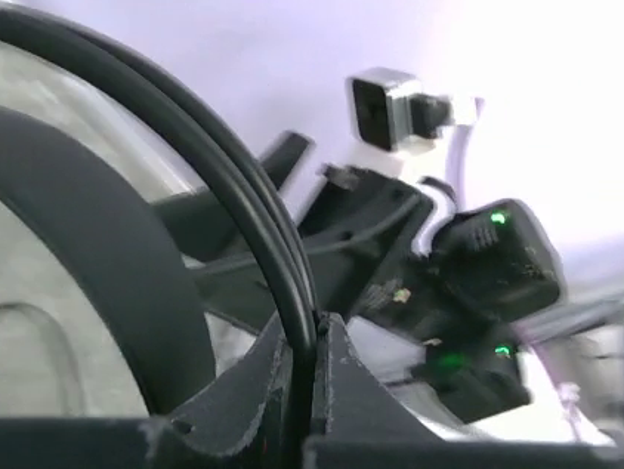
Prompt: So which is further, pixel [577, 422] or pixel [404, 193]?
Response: pixel [577, 422]

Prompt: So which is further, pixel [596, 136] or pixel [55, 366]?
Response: pixel [596, 136]

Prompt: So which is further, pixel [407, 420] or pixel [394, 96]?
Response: pixel [394, 96]

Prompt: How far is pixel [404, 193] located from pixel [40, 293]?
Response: 0.327 m

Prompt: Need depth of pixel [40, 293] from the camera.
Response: 0.469 m

